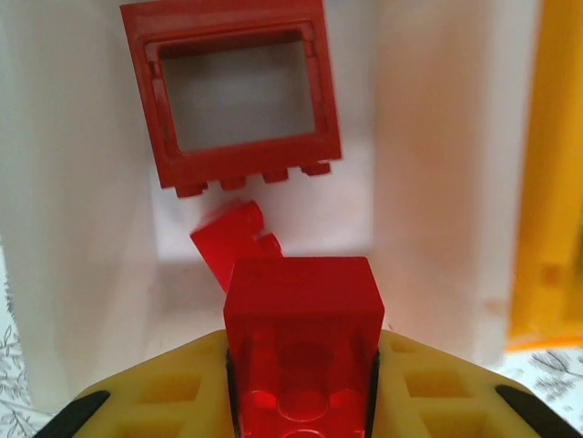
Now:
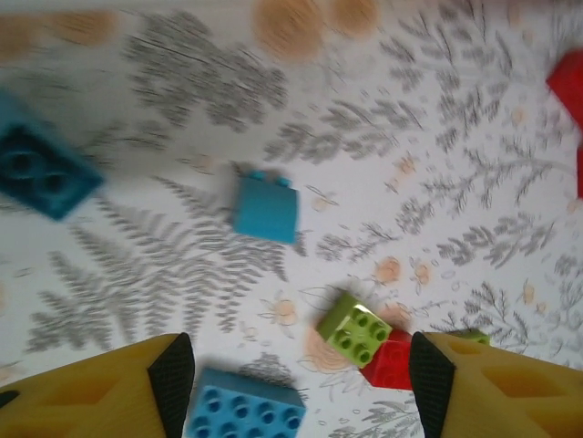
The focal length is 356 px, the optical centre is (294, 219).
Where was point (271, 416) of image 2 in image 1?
out of view
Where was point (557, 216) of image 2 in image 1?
out of view
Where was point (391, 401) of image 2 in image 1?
out of view
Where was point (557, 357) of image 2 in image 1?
out of view
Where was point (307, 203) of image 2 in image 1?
out of view
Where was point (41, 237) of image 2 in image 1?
out of view
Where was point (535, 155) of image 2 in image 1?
out of view
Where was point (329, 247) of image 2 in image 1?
out of view
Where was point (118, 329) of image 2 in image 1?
out of view
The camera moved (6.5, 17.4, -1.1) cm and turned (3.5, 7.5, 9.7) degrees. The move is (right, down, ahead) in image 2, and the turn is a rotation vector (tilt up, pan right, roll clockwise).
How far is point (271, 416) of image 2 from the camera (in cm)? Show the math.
Same point in image 1: out of view, so can't triangulate
Depth ≈ 20.3 cm
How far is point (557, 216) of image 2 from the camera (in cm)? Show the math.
Same point in image 1: out of view, so can't triangulate
Depth ≈ 27.2 cm
